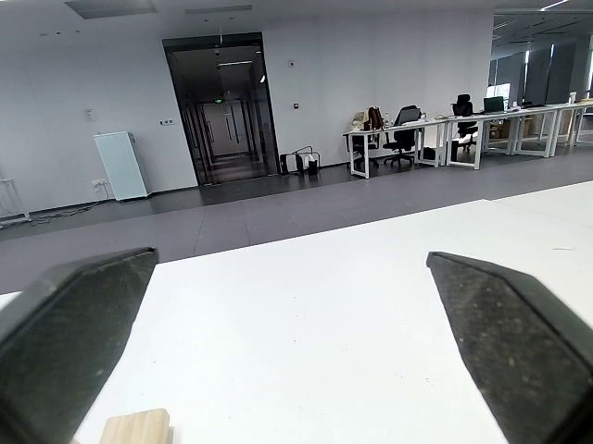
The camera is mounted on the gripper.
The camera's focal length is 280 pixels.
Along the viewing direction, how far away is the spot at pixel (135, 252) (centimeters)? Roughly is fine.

Depth: 9 centimeters.

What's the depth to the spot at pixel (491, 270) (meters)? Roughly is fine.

The spot at pixel (491, 270) sits about 0.07 meters away.

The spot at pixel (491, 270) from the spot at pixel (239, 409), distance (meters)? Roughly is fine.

Straight line: 0.18 meters.

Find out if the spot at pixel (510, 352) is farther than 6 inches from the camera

No.

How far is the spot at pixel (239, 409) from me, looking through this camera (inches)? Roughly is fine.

I'd say 7 inches.

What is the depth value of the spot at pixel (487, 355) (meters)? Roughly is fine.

0.07 meters or so.

